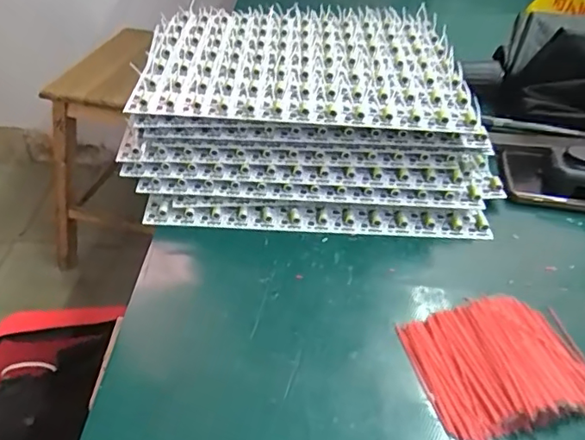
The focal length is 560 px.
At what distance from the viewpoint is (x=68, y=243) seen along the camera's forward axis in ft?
4.411

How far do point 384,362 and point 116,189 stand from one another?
3.331ft

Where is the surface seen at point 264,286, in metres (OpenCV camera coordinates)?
(-0.021, 0.050, 0.416)

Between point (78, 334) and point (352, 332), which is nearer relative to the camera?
point (352, 332)

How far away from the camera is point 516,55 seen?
0.639 m

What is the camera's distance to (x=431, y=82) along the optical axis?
20.23 inches

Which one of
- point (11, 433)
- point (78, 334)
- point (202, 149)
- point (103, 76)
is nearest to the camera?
point (202, 149)

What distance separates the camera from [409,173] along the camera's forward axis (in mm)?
481

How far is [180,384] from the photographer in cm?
35.0

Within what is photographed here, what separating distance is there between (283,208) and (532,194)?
0.222 meters

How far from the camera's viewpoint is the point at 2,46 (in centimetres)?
149.2

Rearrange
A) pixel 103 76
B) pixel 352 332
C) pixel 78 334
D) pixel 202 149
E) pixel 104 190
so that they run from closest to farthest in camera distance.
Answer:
pixel 352 332 → pixel 202 149 → pixel 78 334 → pixel 103 76 → pixel 104 190

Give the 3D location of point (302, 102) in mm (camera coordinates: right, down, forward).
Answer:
(8, -101, 481)

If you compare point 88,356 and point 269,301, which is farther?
point 88,356

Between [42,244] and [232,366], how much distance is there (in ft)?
3.950

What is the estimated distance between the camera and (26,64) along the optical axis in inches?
59.81

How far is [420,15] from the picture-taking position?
0.635 meters

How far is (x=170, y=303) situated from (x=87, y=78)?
2.697 ft

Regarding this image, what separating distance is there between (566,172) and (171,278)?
1.158 feet

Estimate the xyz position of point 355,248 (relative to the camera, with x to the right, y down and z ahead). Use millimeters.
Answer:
(50, 24, 456)

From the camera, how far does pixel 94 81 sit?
1074 millimetres

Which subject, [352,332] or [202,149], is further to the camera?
[202,149]

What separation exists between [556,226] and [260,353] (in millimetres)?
284
